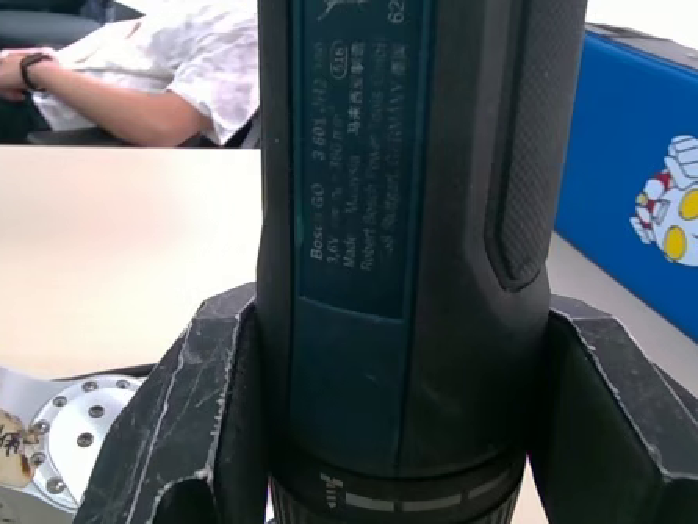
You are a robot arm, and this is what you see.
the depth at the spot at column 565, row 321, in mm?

Roughly 75 millimetres.

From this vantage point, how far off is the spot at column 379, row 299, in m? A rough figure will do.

Roughly 0.06 metres.

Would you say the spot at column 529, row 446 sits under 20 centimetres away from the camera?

Yes.

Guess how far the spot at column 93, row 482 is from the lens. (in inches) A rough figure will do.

Roughly 2 inches.

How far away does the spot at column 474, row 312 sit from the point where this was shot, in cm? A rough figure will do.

Roughly 6 centimetres.

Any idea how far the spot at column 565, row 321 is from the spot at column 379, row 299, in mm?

Roughly 25 millimetres.

